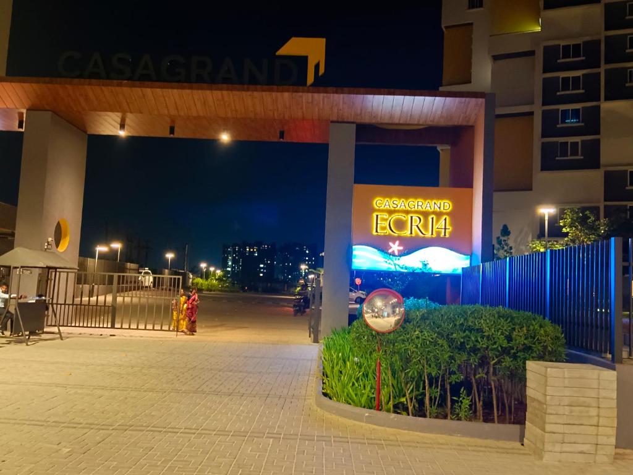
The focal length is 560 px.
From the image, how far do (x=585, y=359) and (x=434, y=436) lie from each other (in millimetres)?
2043

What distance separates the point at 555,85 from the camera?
138ft

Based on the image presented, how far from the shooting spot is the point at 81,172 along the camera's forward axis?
59.5 ft

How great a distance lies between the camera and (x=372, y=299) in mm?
7020

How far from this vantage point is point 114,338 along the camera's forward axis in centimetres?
1496

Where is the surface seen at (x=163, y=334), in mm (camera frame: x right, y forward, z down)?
(-4431, 16344, 2820)

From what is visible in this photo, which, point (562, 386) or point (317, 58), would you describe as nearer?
point (562, 386)

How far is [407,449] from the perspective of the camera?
19.6 feet

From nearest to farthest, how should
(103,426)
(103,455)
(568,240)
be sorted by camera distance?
(103,455)
(103,426)
(568,240)

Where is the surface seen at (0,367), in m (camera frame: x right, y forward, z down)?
(-5.47, 9.77, 2.25)

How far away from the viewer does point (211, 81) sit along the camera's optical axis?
587 inches

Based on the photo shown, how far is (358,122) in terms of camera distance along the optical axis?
15.7m

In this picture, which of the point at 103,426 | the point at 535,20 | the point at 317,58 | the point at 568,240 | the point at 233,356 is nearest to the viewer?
the point at 103,426

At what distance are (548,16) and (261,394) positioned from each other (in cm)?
4292

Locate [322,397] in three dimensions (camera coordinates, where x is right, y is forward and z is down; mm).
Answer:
(80, 7707, 2183)

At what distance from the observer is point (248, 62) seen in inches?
588

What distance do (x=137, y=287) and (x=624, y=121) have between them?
36.6m

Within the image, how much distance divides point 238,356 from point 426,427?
652 centimetres

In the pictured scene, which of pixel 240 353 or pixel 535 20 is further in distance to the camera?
pixel 535 20

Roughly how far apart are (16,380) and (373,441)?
5863mm

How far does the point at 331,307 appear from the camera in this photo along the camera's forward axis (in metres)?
15.2

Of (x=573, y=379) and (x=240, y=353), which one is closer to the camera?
(x=573, y=379)

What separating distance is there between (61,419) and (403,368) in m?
4.16
